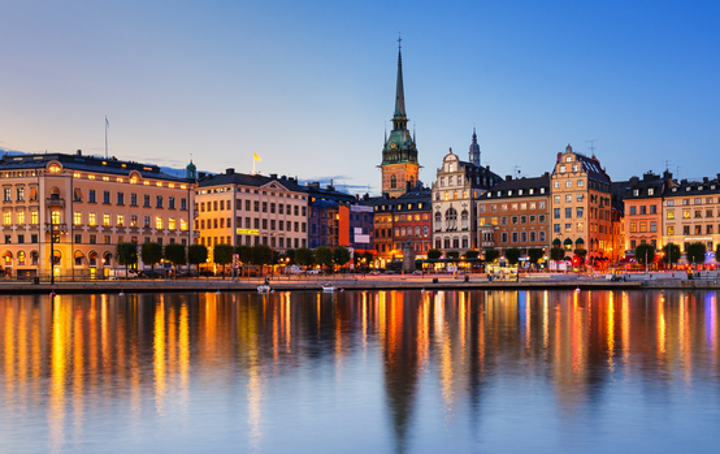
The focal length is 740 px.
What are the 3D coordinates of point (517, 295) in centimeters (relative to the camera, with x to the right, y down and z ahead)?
(1642, 717, 7560)

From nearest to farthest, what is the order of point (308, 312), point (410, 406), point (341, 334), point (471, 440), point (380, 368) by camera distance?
point (471, 440)
point (410, 406)
point (380, 368)
point (341, 334)
point (308, 312)

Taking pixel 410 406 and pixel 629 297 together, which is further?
pixel 629 297

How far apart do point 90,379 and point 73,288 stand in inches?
2405

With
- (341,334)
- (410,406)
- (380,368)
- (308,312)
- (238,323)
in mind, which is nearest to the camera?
(410,406)

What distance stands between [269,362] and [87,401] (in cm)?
805

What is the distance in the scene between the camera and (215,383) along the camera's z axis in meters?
21.7

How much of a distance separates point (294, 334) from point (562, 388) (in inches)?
713

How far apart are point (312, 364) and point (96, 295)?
58.6 meters

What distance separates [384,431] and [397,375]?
7483mm

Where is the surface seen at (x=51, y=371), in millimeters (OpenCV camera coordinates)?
(-10036, 4706, 24466)

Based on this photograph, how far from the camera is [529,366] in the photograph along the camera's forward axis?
24.5m

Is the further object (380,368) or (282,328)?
(282,328)

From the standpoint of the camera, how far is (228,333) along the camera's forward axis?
3658 centimetres

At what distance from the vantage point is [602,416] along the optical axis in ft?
53.5

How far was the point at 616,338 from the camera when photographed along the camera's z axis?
32.7 meters

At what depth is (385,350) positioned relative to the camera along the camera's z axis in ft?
96.1

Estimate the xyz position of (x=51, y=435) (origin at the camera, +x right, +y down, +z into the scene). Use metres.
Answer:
(-6.35, 4.29, 15.46)

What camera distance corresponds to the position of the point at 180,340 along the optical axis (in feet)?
110

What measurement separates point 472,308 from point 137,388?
1452 inches

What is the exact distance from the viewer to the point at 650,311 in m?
50.9

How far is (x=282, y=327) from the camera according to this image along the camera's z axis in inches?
1583

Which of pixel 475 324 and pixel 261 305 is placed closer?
pixel 475 324
